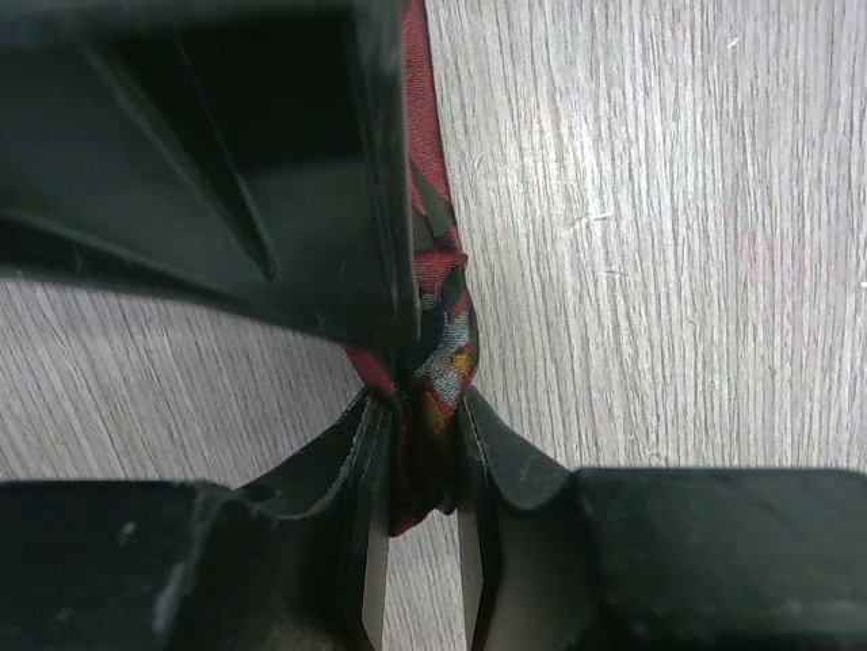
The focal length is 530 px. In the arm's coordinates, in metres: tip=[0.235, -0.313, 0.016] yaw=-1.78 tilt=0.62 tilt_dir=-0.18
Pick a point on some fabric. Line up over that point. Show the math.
Fabric: at (423, 380)
Going straight down, the gripper lands at: (422, 393)
Gap right in the image ≈ 0.001 m
Gap up in the image ≈ 0.015 m
Image right, in the arm's axes = (cos(yaw), sin(yaw)) = (cos(-1.78), sin(-1.78)) = (-0.208, -0.978)
Image up, in the arm's axes = (-sin(yaw), cos(yaw)) = (0.978, -0.208)
Move = gap right × image right + gap up × image up = 0.001 × (-0.208, -0.978) + 0.015 × (0.978, -0.208) = (0.014, -0.004) m
Target = tip + move = (0.235, -0.313) + (0.014, -0.004) = (0.249, -0.317) m
Length of the move = √(0.014² + (-0.004)²) = 0.015 m
Lined up to begin with (within 0.02 m)? 0.015 < 0.02, so yes
